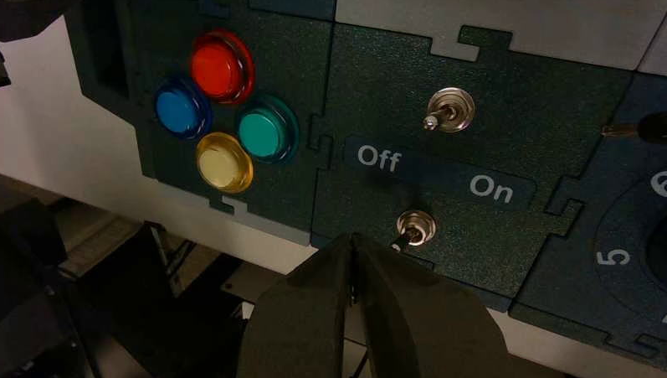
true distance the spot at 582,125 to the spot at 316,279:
10.6 centimetres
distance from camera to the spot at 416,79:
13.8 centimetres
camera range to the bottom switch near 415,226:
15.9 centimetres
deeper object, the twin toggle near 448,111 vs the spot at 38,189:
the spot at 38,189
